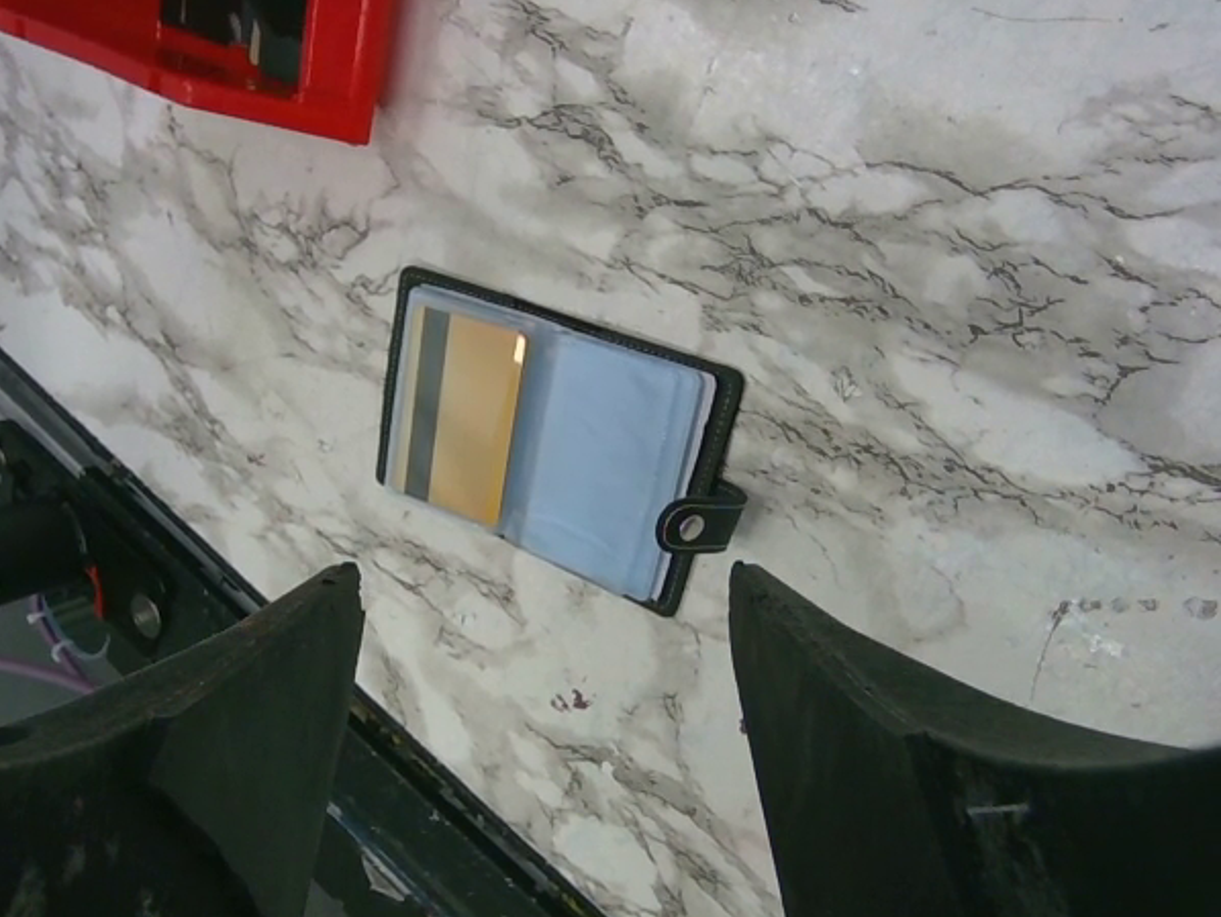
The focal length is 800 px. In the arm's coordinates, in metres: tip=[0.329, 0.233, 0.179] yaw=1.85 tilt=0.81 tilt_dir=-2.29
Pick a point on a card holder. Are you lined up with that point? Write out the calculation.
Card holder: at (548, 427)
Where the gripper would land, going straight down: (787, 443)
Gap right in the image ~ -0.095 m
Gap up in the image ~ 0.001 m
Image right, in the arm's axes = (cos(yaw), sin(yaw)) = (cos(1.85), sin(1.85)) = (-0.276, 0.961)
Image up, in the arm's axes = (-sin(yaw), cos(yaw)) = (-0.961, -0.276)
Move = gap right * image right + gap up * image up = -0.095 * (-0.276, 0.961) + 0.001 * (-0.961, -0.276) = (0.025, -0.092) m
New position = tip + move = (0.329, 0.233) + (0.025, -0.092) = (0.354, 0.141) m
Length of the move = sqrt(0.025**2 + (-0.092)**2) = 0.095 m
Lined up (within 0.02 m)? 0.095 >= 0.02, so no
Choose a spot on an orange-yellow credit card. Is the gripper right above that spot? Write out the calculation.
Orange-yellow credit card: at (460, 378)
Where the gripper would land, going straight down: (787, 443)
Gap right in the image ~ -0.134 m
Gap up in the image ~ 0.020 m
Image right, in the arm's axes = (cos(yaw), sin(yaw)) = (cos(1.85), sin(1.85)) = (-0.276, 0.961)
Image up, in the arm's axes = (-sin(yaw), cos(yaw)) = (-0.961, -0.276)
Move = gap right * image right + gap up * image up = -0.134 * (-0.276, 0.961) + 0.020 * (-0.961, -0.276) = (0.018, -0.134) m
New position = tip + move = (0.329, 0.233) + (0.018, -0.134) = (0.347, 0.099) m
Length of the move = sqrt(0.018**2 + (-0.134)**2) = 0.135 m
Lined up (within 0.02 m)? 0.135 >= 0.02, so no
